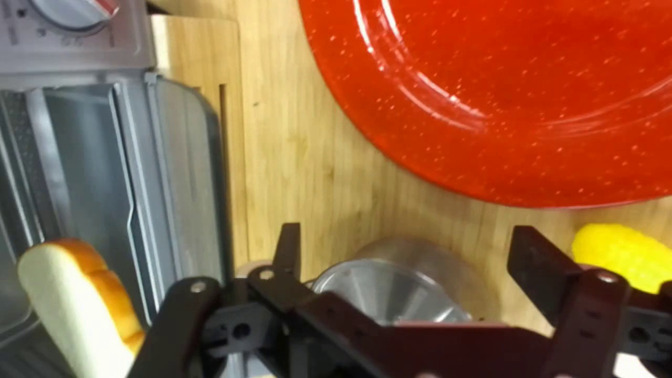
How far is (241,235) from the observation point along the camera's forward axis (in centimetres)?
35.2

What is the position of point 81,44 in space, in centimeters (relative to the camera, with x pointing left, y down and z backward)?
(13.6, -7.8, -20.6)

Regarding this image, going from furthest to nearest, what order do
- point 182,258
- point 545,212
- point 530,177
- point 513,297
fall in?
1. point 182,258
2. point 513,297
3. point 545,212
4. point 530,177

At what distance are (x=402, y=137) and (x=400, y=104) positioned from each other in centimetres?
2.0

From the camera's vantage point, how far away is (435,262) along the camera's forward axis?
9.13 inches

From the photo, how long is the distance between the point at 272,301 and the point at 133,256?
0.735 ft

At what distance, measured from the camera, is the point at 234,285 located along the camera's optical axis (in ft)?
0.384

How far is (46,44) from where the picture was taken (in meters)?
0.194

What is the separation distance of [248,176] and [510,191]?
0.697 feet

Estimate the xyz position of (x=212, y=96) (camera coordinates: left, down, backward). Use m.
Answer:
(0.091, -0.070, -0.283)

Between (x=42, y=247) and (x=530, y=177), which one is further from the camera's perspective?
(x=42, y=247)

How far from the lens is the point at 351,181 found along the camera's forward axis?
28.1cm

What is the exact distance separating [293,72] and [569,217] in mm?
202

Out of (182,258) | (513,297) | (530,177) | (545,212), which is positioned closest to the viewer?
(530,177)

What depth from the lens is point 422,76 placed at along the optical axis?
0.229 m

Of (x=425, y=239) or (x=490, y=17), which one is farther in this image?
(x=425, y=239)

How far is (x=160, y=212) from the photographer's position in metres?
0.270

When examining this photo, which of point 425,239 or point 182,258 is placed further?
point 182,258

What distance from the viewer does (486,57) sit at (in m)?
0.211

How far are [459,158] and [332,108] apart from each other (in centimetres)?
10.0

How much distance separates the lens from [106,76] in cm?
22.7

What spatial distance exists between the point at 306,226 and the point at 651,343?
0.234 meters

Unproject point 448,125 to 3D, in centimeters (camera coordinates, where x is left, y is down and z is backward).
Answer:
(-6.5, -3.8, -22.2)
